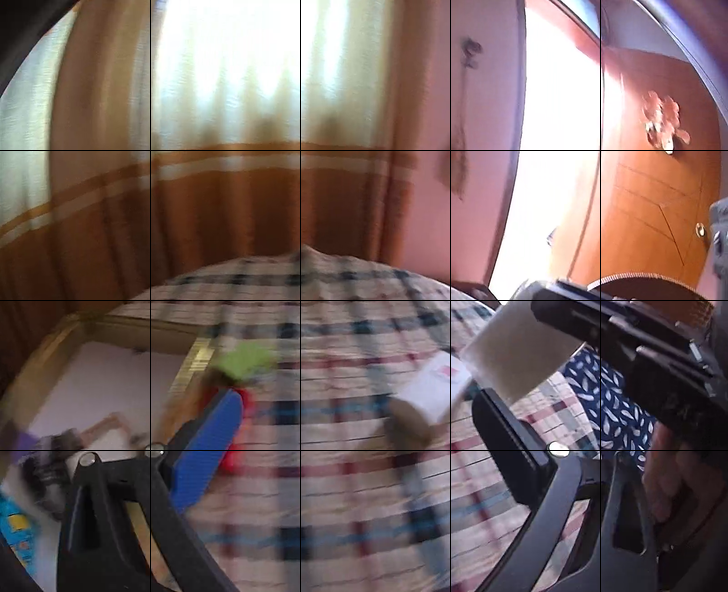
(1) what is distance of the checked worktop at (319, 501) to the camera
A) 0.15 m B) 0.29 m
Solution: A) 0.15 m
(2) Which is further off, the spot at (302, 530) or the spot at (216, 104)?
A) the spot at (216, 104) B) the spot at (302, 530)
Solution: A) the spot at (216, 104)
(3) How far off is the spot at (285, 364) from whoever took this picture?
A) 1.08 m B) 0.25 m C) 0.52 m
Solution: B) 0.25 m
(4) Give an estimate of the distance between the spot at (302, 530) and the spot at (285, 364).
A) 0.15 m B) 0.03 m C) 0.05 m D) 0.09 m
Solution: A) 0.15 m
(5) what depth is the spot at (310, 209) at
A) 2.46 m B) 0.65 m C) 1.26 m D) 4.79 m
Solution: B) 0.65 m
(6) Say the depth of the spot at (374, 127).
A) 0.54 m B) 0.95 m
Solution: A) 0.54 m
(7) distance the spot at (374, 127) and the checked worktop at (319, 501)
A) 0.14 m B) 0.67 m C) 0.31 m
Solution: B) 0.67 m
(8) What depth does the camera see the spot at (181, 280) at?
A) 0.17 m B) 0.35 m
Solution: B) 0.35 m
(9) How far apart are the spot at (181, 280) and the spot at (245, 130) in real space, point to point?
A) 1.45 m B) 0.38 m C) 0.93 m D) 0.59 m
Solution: B) 0.38 m
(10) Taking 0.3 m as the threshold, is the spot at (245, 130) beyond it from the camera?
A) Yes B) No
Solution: A) Yes
